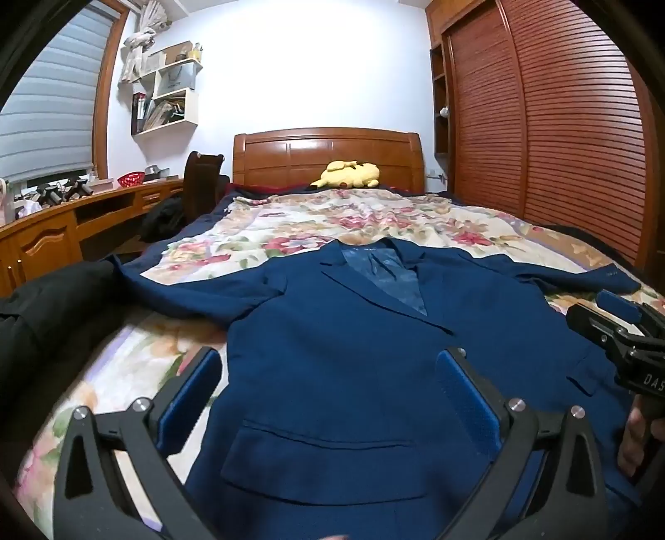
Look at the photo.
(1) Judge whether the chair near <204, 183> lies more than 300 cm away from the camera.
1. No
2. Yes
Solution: 1
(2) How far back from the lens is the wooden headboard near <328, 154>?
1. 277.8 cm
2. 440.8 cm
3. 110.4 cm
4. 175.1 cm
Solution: 4
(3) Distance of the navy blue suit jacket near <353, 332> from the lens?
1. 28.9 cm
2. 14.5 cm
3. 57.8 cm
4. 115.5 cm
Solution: 1
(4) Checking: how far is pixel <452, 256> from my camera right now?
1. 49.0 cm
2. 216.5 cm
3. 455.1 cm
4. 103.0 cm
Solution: 1
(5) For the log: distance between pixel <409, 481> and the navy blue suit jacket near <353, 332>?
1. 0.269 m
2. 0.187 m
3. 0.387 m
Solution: 2
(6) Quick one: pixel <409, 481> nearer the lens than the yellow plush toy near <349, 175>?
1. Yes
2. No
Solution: 1
